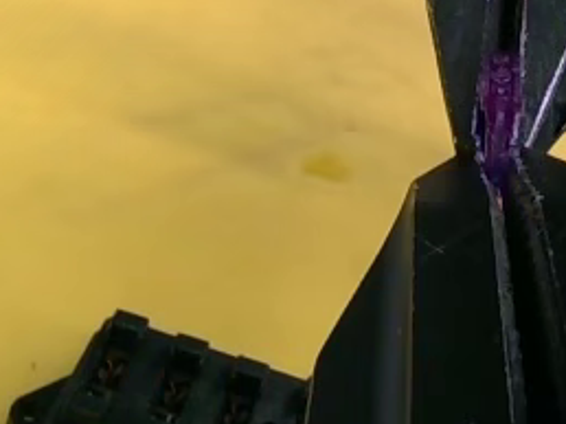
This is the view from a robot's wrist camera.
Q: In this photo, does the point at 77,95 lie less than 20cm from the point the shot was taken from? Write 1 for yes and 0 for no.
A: 0
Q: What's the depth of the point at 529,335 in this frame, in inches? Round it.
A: The point at 529,335 sits about 3in away.
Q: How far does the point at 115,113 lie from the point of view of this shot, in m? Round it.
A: Estimated at 0.31m.
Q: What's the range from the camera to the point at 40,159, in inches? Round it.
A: The depth is 11in.
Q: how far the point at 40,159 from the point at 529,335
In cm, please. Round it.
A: They're about 24cm apart.
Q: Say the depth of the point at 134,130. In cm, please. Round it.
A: The camera is 31cm from the point at 134,130.
